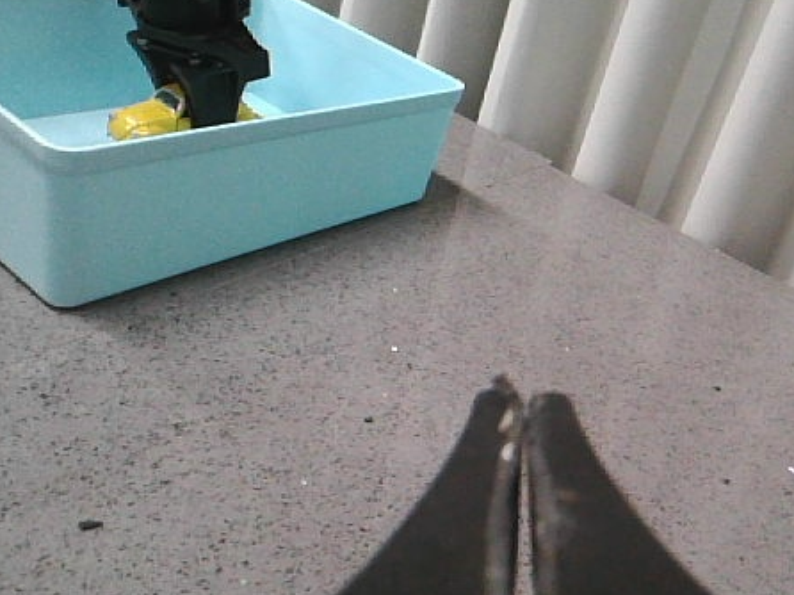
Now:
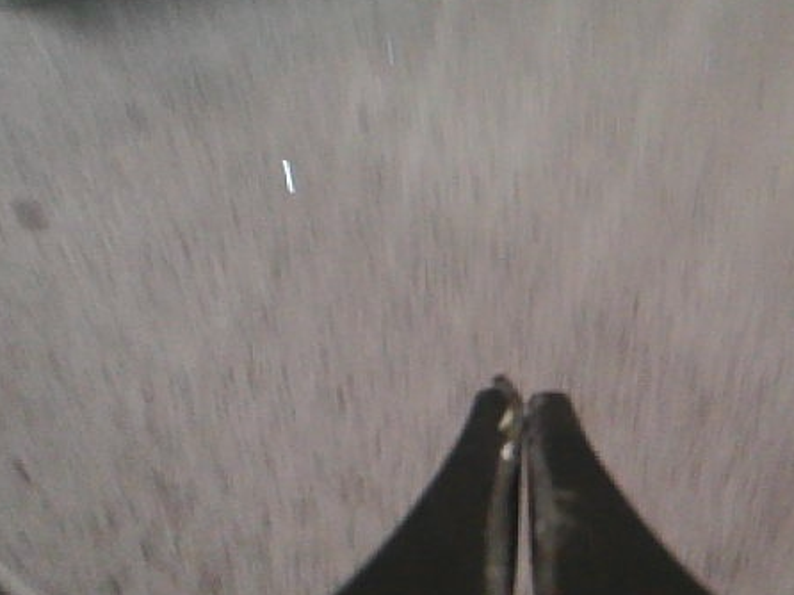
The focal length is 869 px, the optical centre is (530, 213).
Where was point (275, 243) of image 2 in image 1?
[289, 543]
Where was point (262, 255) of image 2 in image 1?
[279, 556]
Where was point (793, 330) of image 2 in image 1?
out of view
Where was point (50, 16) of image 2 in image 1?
[111, 325]
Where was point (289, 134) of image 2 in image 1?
[305, 434]
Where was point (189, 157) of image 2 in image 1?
[221, 460]
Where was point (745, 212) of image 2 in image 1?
[700, 503]
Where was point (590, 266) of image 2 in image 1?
hidden
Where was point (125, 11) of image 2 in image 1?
[173, 318]
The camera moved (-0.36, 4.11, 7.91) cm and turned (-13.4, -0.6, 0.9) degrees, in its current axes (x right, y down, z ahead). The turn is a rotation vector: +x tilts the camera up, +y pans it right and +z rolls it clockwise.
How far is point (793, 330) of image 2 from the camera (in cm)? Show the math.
Same point in image 1: out of view, so can't triangulate
Depth ~ 35.2 cm
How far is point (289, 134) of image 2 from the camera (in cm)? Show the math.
Same point in image 1: (305, 434)
Lens distortion: small
With the camera's turn undone = (305, 434) rotated by (13.4, 0.6, -0.9) degrees = (323, 229)
Shift in y = 229 - 134 = 95 px
Pixels from centre = 229 - 213 = 16 px
Depth = (focal length * move down - pixels from centre * move ahead) / shift = (869 * 4.11 - 16 * 7.91) / 95 = (3571.59 - 126.56) / 95 = 3445.03 / 95 = 36.3 cm
